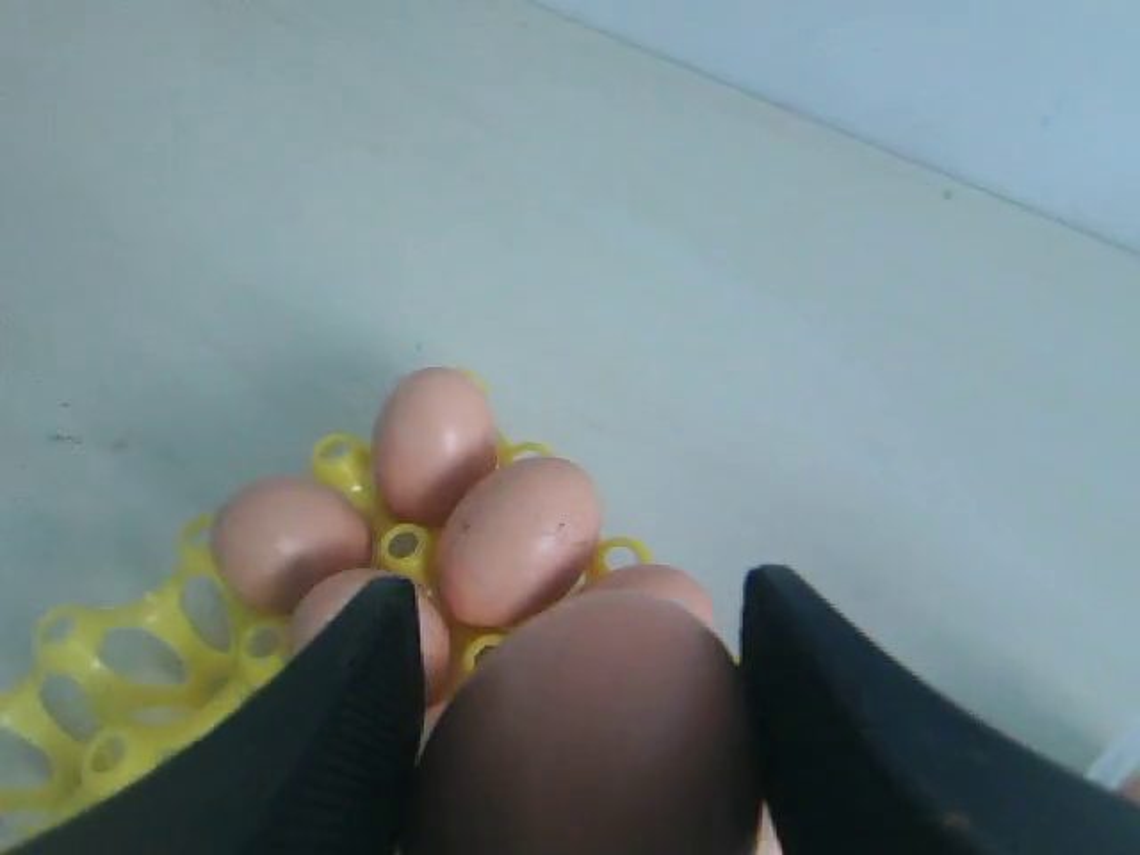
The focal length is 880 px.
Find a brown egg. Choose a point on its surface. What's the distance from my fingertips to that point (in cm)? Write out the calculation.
Where the fingertips would meet: at (577, 638), depth ≈ 12.0 cm
Brown egg: at (599, 738), depth ≈ 9.5 cm
Forward = object depth - fingertip depth = 9.5 - 12.0 = -2.5 cm
Right of the fingertips ≈ 0.2 cm
Down from the fingertips ≈ 0.3 cm
Total distance = √(forward² + right² + down²) = √((-2.5)² + 0.2² + 0.3²) = 2.5 cm
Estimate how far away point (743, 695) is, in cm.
11.0
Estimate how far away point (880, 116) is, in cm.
41.9
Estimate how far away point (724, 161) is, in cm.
43.3
